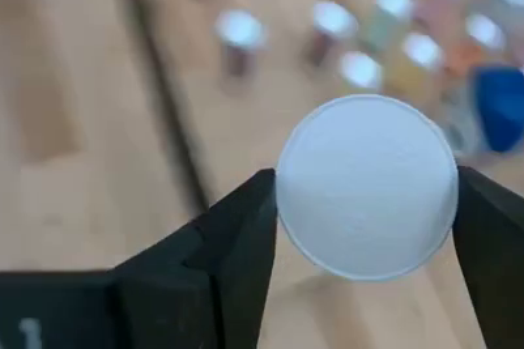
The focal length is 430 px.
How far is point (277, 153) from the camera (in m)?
0.361
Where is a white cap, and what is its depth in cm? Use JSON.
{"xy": [367, 186], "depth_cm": 10.0}
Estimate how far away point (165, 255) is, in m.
0.064
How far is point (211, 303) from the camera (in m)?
0.064
